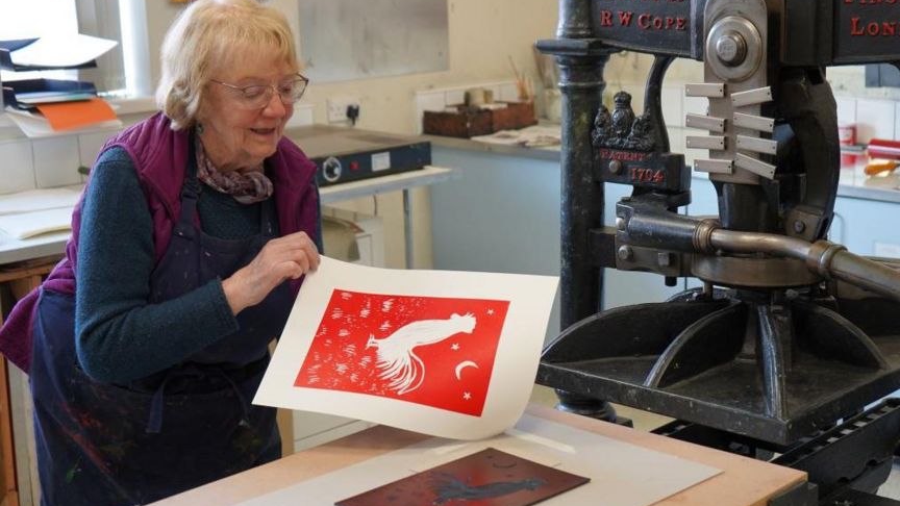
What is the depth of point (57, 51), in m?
3.355
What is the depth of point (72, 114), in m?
3.332
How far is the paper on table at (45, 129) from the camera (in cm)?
329.1
